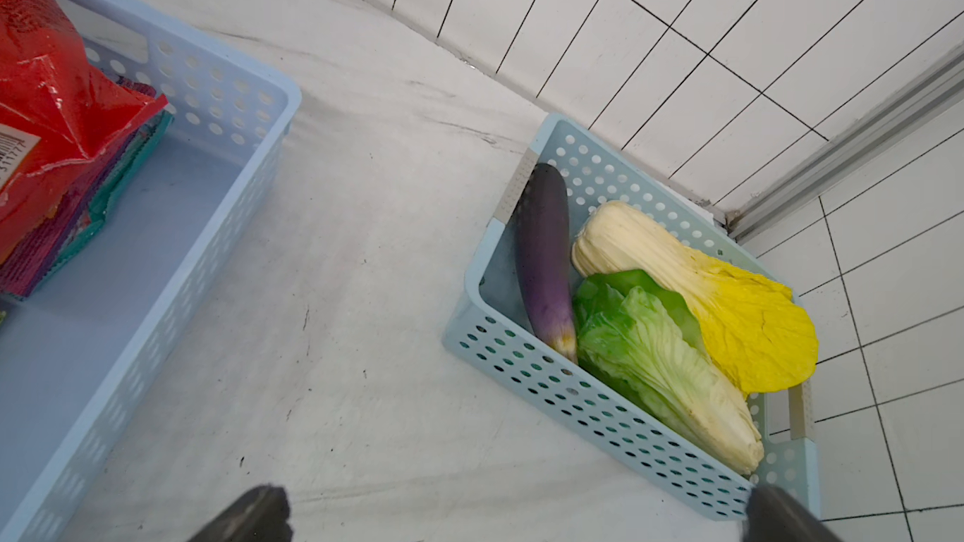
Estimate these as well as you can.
(1) How far ahead along the tool axis is the eggplant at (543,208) from the TCP, in millimetres? Number only.
Solution: 307
(2) Please report the left/right offset of the eggplant from the gripper. I need it in millimetres.
Solution: 19 right
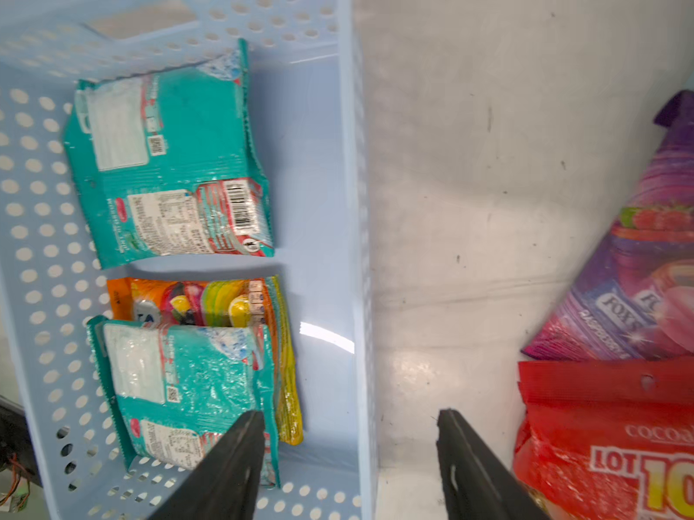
(3) How far ahead along the tool axis is the basket at (21,47) from the TCP, in millimetres? Number only.
Solution: 155
(4) Please report the left/right offset of the purple bag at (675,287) from the gripper. I need it in millimetres.
Solution: 176 right
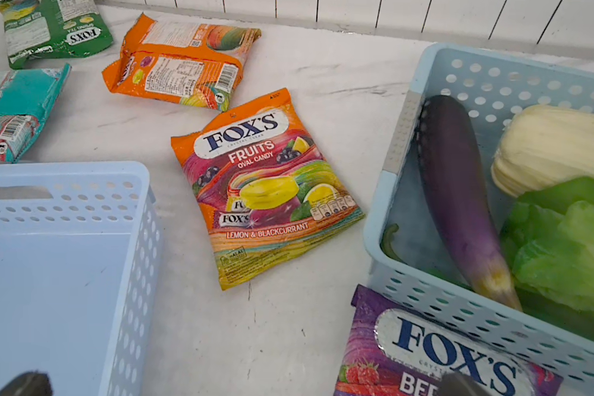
(5) How far ahead along the tool axis is the orange bag at (182,60) from the TCP, in millimetres? Number only.
Solution: 405
(6) Please report the left/right offset of the orange bag at (182,60) from the gripper. I need it in millimetres.
Solution: 75 left
